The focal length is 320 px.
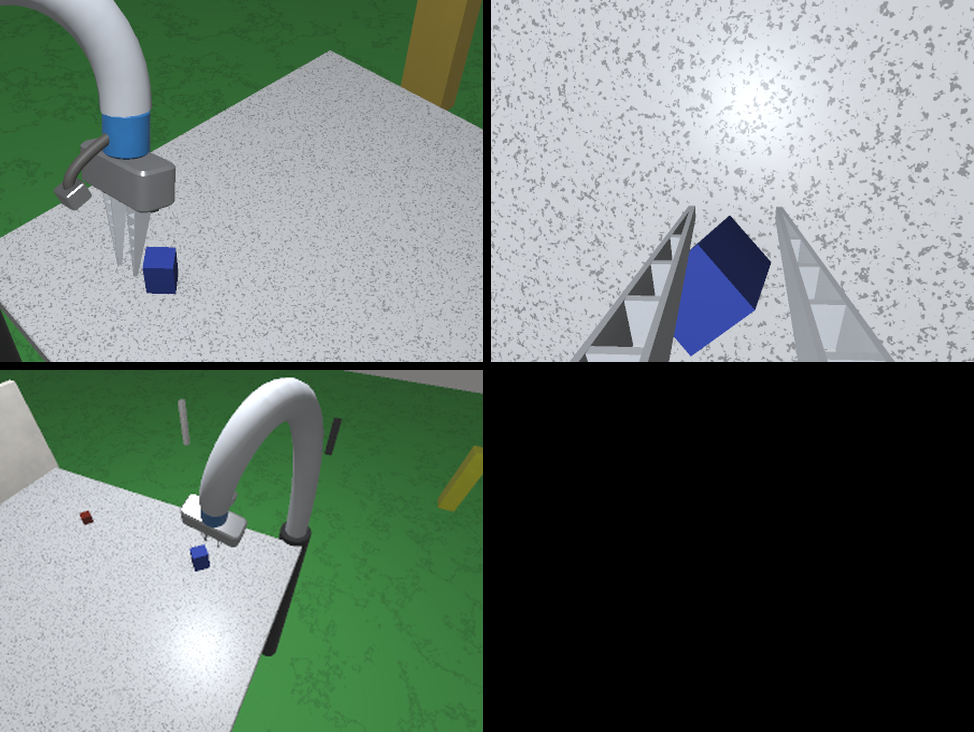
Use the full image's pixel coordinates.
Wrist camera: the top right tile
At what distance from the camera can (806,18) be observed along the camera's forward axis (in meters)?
0.162

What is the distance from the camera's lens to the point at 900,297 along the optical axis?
0.167 metres

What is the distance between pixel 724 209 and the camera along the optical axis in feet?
0.608

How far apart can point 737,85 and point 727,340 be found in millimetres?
154

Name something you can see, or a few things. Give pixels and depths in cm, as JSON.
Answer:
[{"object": "block", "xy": [719, 285], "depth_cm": 13.3}]

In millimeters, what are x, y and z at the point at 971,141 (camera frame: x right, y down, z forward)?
(112, -18, 151)

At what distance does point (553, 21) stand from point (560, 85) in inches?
1.44

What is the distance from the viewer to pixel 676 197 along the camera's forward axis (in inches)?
7.55

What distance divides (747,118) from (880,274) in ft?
0.361

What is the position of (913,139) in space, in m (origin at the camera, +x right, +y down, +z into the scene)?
(0.088, -0.020, 0.157)

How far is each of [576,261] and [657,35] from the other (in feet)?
0.510

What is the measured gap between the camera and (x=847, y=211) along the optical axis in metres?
0.169

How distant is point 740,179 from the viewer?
0.181 m

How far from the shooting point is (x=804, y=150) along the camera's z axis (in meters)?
0.170

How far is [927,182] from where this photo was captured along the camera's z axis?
0.518ft
